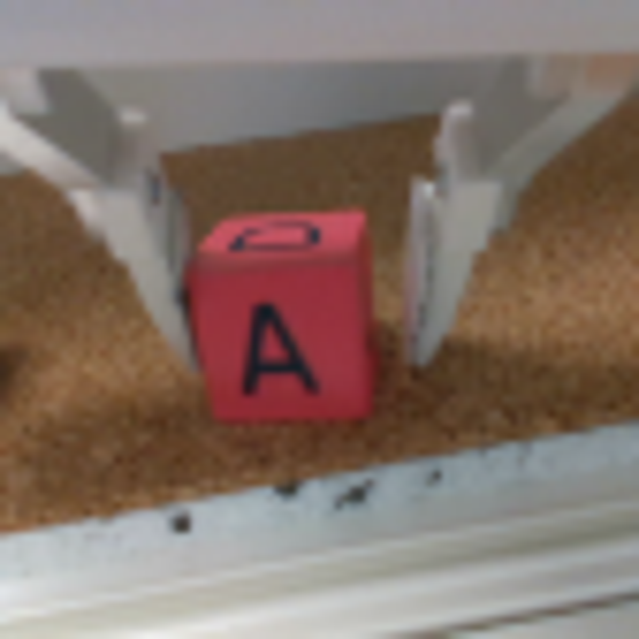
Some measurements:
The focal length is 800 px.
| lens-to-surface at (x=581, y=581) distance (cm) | 14 |
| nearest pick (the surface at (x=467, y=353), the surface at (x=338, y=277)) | surface at (x=338, y=277) |
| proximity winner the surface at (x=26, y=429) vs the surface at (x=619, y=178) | surface at (x=26, y=429) |
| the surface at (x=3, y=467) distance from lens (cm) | 17 |
